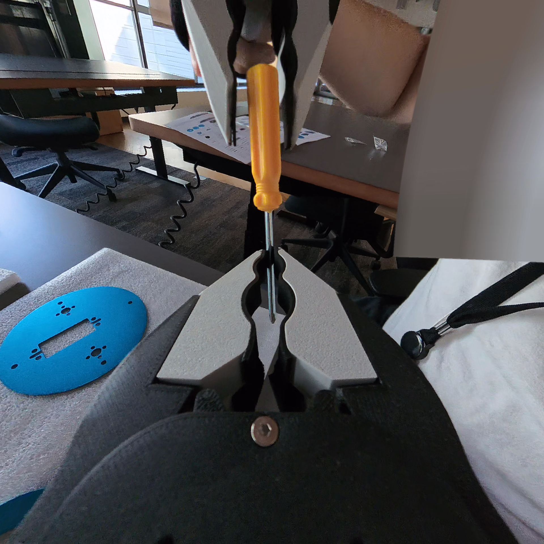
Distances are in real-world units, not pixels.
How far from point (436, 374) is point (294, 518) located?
0.246 meters

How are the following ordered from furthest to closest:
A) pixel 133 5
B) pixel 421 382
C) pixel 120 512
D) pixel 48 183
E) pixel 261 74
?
1. pixel 133 5
2. pixel 48 183
3. pixel 261 74
4. pixel 421 382
5. pixel 120 512

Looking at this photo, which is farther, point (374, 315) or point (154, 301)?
point (374, 315)

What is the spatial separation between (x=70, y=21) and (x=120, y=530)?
419.9 cm

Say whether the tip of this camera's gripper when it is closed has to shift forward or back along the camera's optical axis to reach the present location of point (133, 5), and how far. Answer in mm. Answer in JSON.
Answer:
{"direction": "forward", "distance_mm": 2838}

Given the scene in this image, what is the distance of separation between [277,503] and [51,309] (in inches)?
12.22

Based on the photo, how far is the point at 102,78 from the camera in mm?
1090

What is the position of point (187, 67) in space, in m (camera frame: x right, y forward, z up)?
(-1.476, 4.009, 3.601)

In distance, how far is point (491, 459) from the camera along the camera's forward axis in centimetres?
17.0

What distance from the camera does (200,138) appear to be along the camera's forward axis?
0.543 m

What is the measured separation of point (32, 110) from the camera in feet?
3.066

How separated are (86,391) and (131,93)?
1.946 metres

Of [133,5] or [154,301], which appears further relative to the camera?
[133,5]

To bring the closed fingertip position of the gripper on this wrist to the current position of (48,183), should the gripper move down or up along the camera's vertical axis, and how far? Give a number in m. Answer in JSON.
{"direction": "up", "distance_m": 0.574}

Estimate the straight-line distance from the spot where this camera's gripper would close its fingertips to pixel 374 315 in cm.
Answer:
36.6

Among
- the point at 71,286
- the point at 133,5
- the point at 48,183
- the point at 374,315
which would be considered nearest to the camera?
the point at 71,286

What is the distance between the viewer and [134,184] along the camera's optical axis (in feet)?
6.337

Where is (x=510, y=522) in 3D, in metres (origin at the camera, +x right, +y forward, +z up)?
(0.171, 0.164, -0.180)

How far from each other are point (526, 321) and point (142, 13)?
5.041 meters

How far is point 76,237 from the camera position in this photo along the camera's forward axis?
13.38 inches

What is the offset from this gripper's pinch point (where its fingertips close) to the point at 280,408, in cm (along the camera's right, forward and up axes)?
(0.8, 5.1, -13.7)

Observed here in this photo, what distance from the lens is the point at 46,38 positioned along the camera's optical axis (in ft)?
4.674

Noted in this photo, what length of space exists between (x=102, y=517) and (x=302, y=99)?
163 millimetres

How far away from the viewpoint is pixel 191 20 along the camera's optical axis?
0.108m

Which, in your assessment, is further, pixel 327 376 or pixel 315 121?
pixel 315 121

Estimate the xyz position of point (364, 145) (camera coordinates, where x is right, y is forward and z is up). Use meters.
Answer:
(0.286, 0.704, 0.391)

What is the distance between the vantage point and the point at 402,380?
6.4 cm
